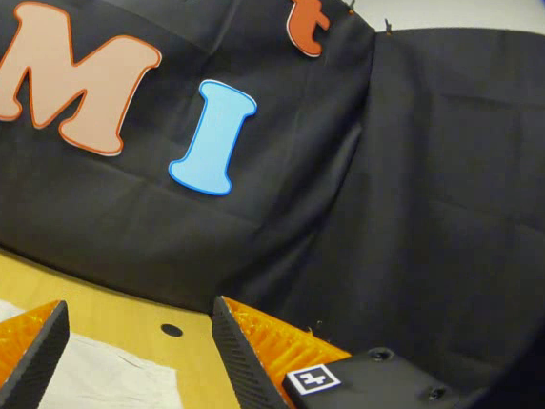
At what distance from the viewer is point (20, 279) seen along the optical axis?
1.372ft

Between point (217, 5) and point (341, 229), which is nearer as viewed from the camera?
point (217, 5)

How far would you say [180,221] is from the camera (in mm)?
657

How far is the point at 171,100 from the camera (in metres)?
0.58

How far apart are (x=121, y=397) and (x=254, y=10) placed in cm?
97.2

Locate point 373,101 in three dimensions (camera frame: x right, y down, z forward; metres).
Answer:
(0.405, -0.393, 1.036)

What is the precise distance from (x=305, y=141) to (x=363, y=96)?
39.4 centimetres

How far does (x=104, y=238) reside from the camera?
563 millimetres

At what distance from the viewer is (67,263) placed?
54.3 cm

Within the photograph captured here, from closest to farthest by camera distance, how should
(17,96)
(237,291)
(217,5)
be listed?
(17,96), (217,5), (237,291)

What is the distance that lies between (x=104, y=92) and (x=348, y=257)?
0.83 metres

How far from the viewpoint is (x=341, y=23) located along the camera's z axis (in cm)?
94.2

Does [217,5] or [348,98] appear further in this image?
[348,98]

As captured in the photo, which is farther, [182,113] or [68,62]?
[182,113]

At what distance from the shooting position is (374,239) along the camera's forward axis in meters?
0.91

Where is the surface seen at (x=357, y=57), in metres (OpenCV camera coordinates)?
(0.378, -0.577, 1.005)

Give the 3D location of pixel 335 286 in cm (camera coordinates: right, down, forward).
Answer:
(21.9, 28.4, 92.5)

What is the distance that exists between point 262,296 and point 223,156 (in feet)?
1.66

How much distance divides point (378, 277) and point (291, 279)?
0.933 feet

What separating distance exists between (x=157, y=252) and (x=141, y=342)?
9.53 inches

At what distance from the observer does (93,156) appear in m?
0.51

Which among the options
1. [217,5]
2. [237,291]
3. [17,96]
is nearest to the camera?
[17,96]

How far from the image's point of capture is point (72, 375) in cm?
28.8
